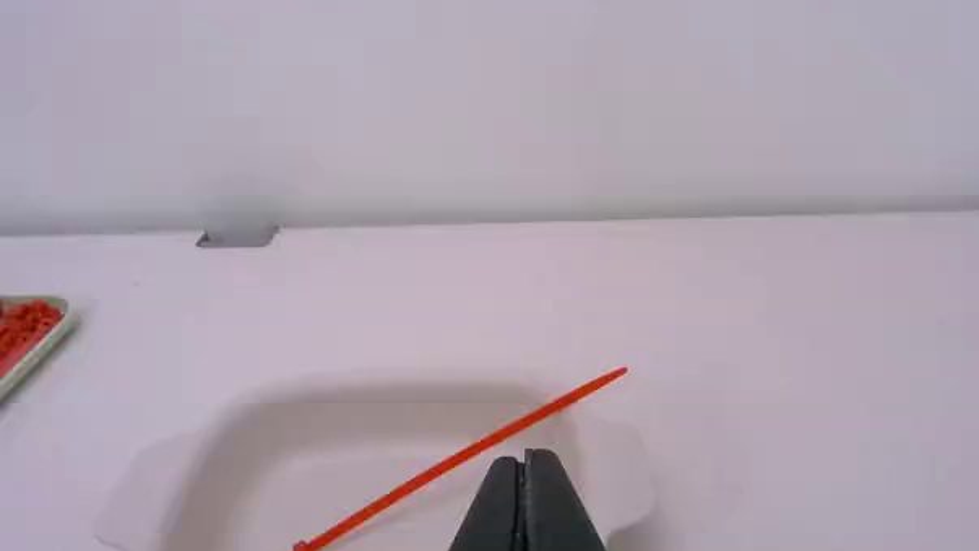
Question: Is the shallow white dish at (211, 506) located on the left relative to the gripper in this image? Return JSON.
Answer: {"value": true}

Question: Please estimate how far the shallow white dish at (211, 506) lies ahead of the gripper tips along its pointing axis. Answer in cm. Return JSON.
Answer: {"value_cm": 14.5}

